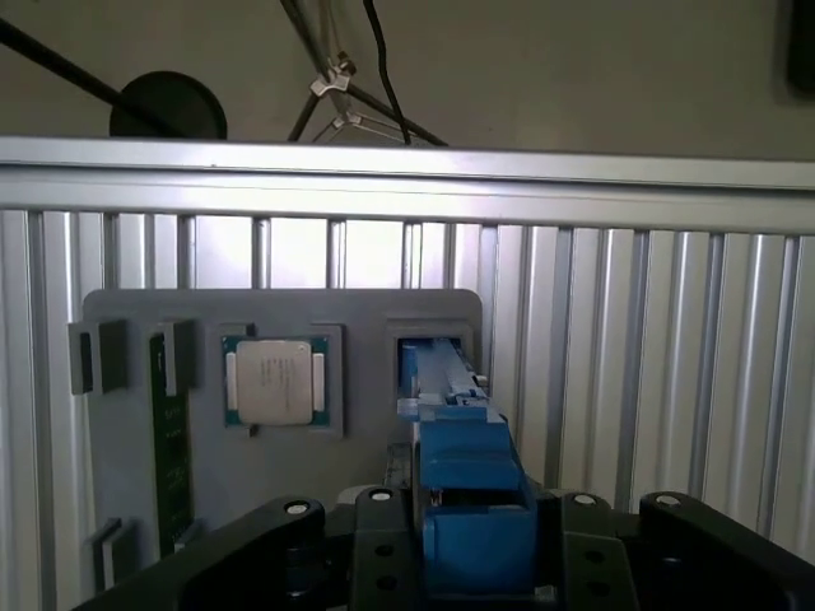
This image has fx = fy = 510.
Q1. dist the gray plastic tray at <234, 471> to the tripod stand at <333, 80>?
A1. 61.3 cm

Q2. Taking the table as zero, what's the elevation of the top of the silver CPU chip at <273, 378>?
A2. 2.2 cm

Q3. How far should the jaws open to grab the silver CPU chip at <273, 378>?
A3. 3.8 cm

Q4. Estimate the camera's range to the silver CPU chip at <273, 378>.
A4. 24.6 cm

